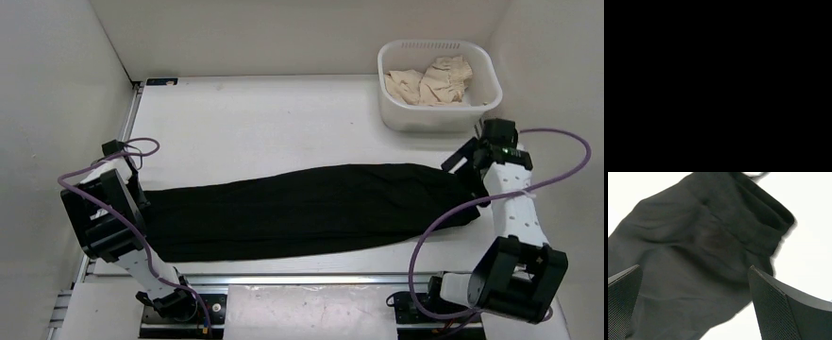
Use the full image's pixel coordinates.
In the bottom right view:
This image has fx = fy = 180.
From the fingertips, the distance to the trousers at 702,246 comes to 11.8 cm.
